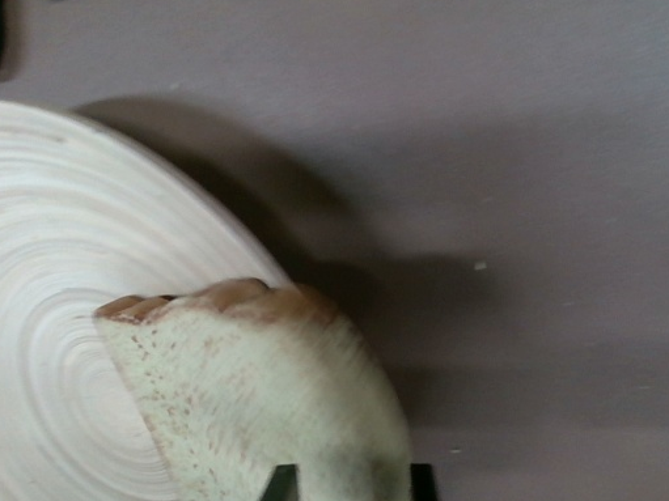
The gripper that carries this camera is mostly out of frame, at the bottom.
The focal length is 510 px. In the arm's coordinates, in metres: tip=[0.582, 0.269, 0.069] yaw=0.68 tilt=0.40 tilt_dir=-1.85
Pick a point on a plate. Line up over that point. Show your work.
Plate: pixel (81, 220)
Where the gripper would land: (360, 477)
Error right in the image ≈ -0.143 m
Error up in the image ≈ 0.074 m
Image right, in the arm's axes = (cos(yaw), sin(yaw)) = (cos(0.68), sin(0.68)) = (0.778, 0.629)
Image up, in the arm's axes = (-sin(yaw), cos(yaw)) = (-0.629, 0.778)
Move = error right * image right + error up * image up = -0.143 * (0.778, 0.629) + 0.074 * (-0.629, 0.778) = (-0.158, -0.032) m
Goal = tip + move = (0.582, 0.269) + (-0.158, -0.032) = (0.424, 0.237) m
Length of the move = sqrt((-0.158)^2 + (-0.032)^2) = 0.161 m
Already lined up (within 0.02 m)? 0.161 >= 0.02, so no
